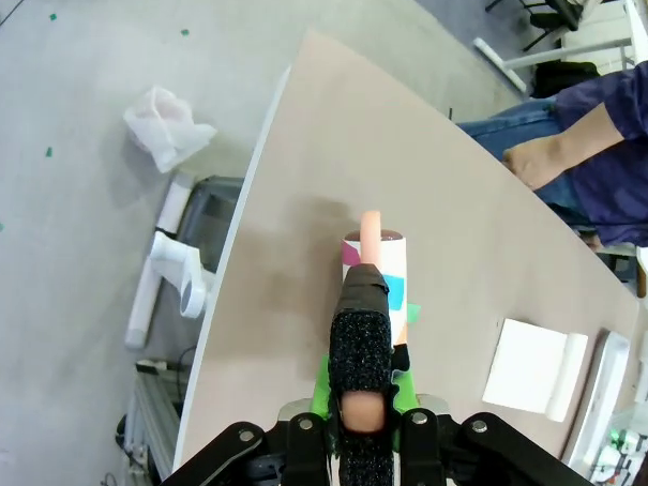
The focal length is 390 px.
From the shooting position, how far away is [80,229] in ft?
2.934

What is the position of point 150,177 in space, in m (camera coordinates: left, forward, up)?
(0.477, 0.988, 0.182)

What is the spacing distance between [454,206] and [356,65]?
16.0 cm

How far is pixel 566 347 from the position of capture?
38.5 cm

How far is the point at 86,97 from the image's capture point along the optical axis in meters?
0.870

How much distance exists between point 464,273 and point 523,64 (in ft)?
6.645

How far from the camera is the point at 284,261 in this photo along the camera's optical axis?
0.861 feet

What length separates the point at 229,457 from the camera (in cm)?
8.4

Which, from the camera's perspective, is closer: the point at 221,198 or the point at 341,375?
the point at 341,375

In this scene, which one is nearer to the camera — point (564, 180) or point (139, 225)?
point (564, 180)

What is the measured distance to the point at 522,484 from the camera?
72 mm

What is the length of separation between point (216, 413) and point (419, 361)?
0.625ft

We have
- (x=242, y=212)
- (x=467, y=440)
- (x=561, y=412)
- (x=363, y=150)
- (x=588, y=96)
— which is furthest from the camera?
(x=588, y=96)

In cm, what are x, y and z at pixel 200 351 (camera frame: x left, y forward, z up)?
(8.0, 23.6, -7.0)

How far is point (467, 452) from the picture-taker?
0.089 m

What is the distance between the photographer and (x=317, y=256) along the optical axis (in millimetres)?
276

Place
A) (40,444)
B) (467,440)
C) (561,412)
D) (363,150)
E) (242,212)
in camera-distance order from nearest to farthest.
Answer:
(467,440), (242,212), (363,150), (561,412), (40,444)

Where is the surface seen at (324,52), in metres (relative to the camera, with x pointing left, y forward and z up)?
(0.000, 0.269, 0.143)

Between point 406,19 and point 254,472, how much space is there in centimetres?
176.4

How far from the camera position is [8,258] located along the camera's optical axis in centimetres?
78.4

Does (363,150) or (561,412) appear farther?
(561,412)

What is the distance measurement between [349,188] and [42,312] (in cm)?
97.7

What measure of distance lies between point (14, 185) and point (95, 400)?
2.078 feet
